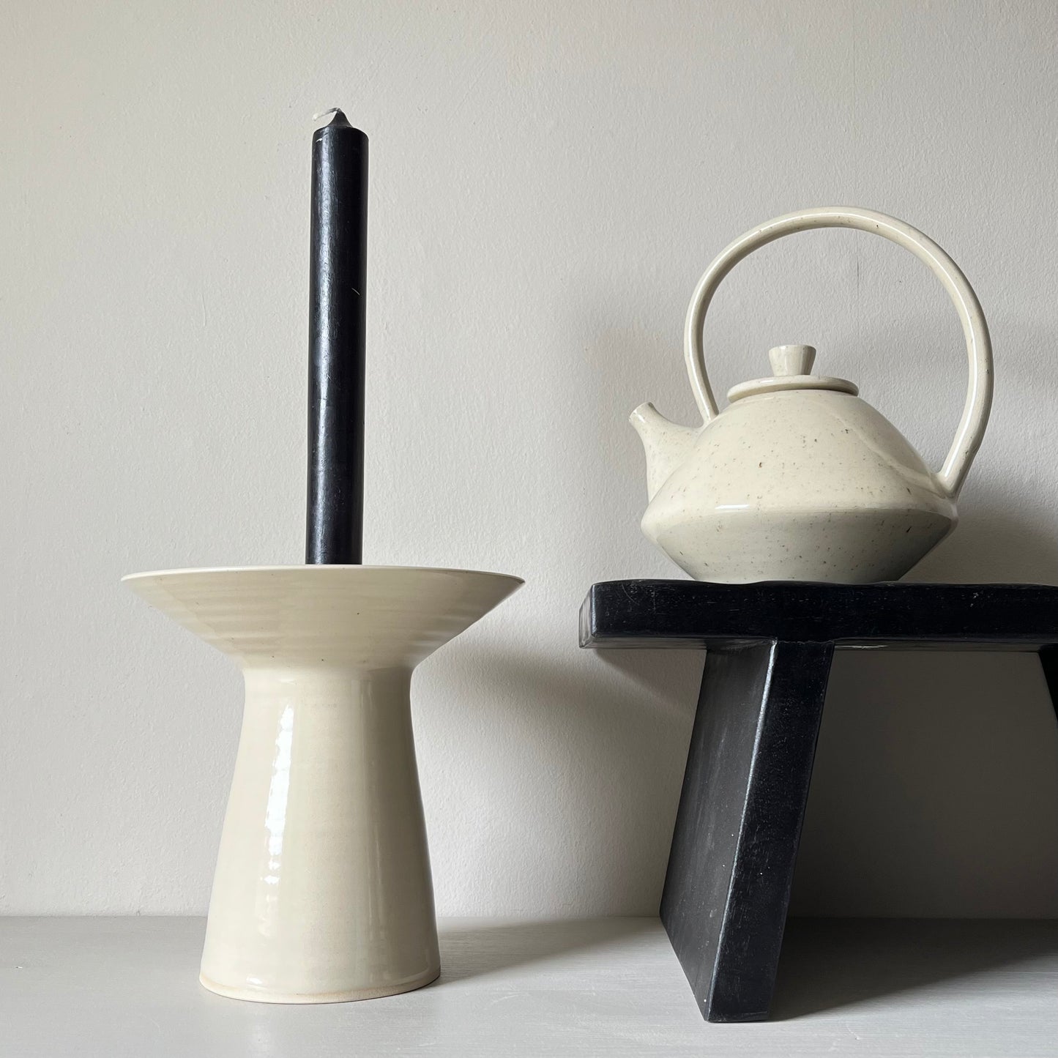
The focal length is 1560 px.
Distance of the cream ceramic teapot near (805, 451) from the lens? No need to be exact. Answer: About 0.65 m.
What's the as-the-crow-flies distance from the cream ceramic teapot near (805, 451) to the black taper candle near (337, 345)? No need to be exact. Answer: About 0.21 m.
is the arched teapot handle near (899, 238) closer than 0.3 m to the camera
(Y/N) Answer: N.
